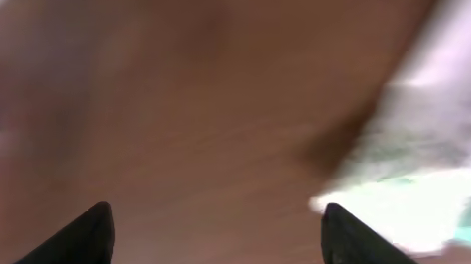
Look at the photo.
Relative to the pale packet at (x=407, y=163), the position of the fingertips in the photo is lower.
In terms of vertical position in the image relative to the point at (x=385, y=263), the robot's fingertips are further up.
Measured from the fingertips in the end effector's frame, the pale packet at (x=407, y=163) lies 12 centimetres to the right, 5 centimetres down and 10 centimetres forward.
